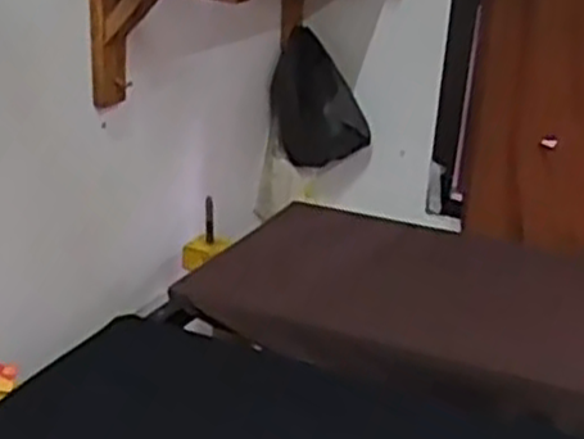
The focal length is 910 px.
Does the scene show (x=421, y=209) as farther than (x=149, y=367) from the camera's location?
Yes

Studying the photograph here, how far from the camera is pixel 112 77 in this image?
1216mm

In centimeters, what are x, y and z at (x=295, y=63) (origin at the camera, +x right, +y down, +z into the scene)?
(0.7, -27.6, 160.8)

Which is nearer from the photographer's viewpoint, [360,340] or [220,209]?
[360,340]

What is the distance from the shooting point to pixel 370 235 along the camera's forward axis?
1338 millimetres

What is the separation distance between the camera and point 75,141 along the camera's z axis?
1.24 meters

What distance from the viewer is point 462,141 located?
164.7 centimetres

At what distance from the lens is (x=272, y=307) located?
1.18 metres

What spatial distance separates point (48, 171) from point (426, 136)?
0.71 metres

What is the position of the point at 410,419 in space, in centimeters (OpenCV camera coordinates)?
(13.2, 22.3, 101.0)

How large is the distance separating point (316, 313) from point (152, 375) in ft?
0.84

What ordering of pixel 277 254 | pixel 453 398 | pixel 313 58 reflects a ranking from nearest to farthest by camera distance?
pixel 453 398 → pixel 277 254 → pixel 313 58

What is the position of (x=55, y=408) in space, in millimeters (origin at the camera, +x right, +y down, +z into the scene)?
(-275, 220, 1053)

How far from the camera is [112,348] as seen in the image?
1.07 m

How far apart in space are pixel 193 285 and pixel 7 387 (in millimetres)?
290

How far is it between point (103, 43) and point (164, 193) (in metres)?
0.30

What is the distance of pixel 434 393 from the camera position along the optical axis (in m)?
1.02

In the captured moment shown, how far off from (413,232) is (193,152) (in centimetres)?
40.4

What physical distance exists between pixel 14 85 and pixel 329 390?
20.98 inches

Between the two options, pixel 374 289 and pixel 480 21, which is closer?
pixel 374 289

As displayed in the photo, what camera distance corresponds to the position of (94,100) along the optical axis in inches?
48.91

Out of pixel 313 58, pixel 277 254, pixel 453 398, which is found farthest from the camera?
pixel 313 58

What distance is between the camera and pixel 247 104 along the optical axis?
160.7 centimetres
